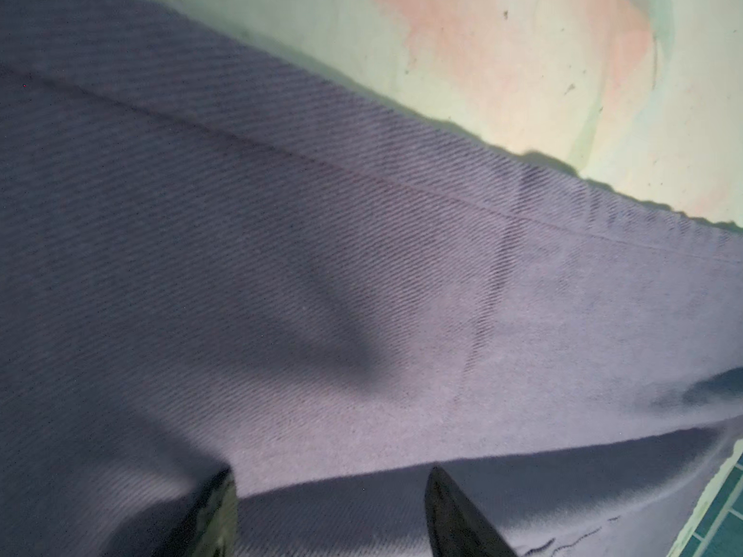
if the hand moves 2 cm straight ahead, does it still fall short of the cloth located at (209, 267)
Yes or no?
No.

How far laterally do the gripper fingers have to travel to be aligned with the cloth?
Centering the tool tip on the cloth calls for a sideways translation of 2.7 cm to the left.

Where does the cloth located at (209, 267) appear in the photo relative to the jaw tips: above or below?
In the photo, the cloth located at (209, 267) is above the jaw tips.

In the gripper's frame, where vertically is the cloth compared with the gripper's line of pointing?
The up/down move of the end effector in its own frame that lines it up with the cloth is 5.9 cm up.

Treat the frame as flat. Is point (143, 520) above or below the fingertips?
In the frame, point (143, 520) is below the fingertips.

